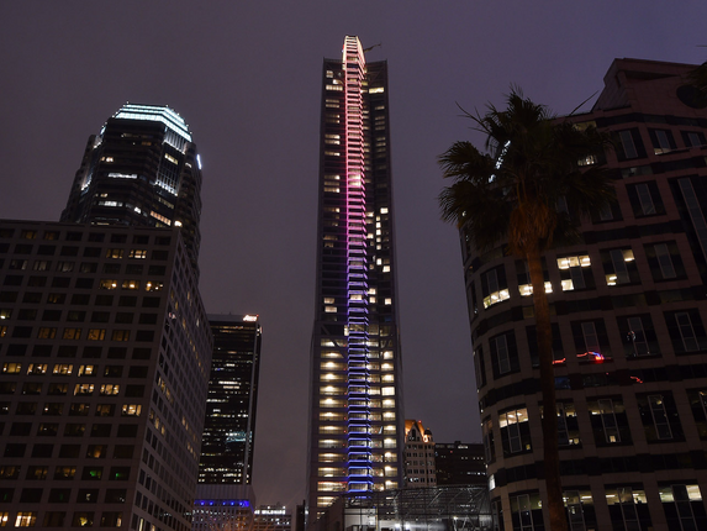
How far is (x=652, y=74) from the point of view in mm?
74648

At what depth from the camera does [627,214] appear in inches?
2351

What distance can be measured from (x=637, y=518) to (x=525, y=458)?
970 cm

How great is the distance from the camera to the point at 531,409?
51056 mm

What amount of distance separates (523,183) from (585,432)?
3800cm

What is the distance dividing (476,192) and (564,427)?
37106 mm

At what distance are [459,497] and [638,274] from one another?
3726 cm

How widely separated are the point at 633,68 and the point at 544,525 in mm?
58284

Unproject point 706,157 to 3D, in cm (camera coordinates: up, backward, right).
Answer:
(1202, -6358, 3960)

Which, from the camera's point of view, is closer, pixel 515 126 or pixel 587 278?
pixel 515 126

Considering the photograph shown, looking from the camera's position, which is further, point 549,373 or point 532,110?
point 532,110

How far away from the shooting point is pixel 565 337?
5469 centimetres

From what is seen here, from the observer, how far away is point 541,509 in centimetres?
4809

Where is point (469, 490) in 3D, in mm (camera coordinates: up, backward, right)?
(-28305, -72134, 14923)

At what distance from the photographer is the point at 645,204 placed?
6059 cm

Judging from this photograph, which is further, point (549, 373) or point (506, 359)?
point (506, 359)

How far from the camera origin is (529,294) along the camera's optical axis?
183 feet

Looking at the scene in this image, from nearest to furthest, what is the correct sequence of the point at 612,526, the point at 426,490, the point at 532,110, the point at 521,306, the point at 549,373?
the point at 549,373
the point at 532,110
the point at 612,526
the point at 521,306
the point at 426,490

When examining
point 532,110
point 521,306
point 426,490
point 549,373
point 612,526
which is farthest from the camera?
point 426,490

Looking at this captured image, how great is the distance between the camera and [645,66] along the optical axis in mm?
75217

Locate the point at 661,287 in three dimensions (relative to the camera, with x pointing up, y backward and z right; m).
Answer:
(-2.09, -55.41, 30.17)

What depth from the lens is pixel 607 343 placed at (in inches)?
2111

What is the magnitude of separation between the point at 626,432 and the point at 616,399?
293 centimetres
